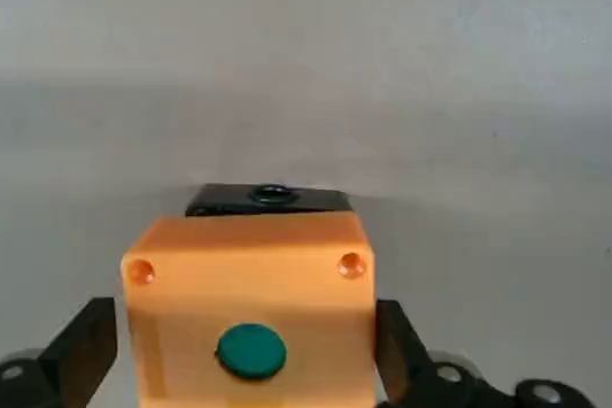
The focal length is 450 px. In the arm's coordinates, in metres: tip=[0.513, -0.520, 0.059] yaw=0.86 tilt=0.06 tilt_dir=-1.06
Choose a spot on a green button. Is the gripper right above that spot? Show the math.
Green button: pixel (250, 351)
Going straight down, the gripper lands at: (248, 306)
Gap right in the picture ≈ 0.003 m
Gap up in the picture ≈ -0.002 m
Picture right, in the arm's axes = (cos(yaw), sin(yaw)) = (cos(0.86), sin(0.86)) = (0.652, 0.758)
Picture up, in the arm's axes = (-sin(yaw), cos(yaw)) = (-0.758, 0.652)
Move = gap right × picture right + gap up × picture up = 0.003 × (0.652, 0.758) + (-0.002) × (-0.758, 0.652) = (0.003, 0.001) m
New position = tip + move = (0.513, -0.520) + (0.003, 0.001) = (0.516, -0.519) m
Distance to move = √(0.003² + 0.001²) = 0.003 m
Lined up (within 0.02 m)? 0.003 < 0.02, so yes
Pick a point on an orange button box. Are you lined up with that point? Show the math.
Orange button box: pixel (250, 321)
Going straight down, the gripper lands at: (248, 306)
Gap right in the picture ≈ 0.003 m
Gap up in the picture ≈ 0.007 m, after correcting for the viewing angle (in raw pixels, the point is below the landing spot)
Picture right, in the arm's axes = (cos(yaw), sin(yaw)) = (cos(0.86), sin(0.86)) = (0.652, 0.758)
Picture up, in the arm's axes = (-sin(yaw), cos(yaw)) = (-0.758, 0.652)
Move = gap right × picture right + gap up × picture up = 0.003 × (0.652, 0.758) + 0.007 × (-0.758, 0.652) = (-0.003, 0.007) m
New position = tip + move = (0.513, -0.520) + (-0.003, 0.007) = (0.510, -0.513) m
Distance to move = √((-0.003)² + 0.007²) = 0.008 m
Lined up (within 0.02 m)? 0.008 < 0.02, so yes
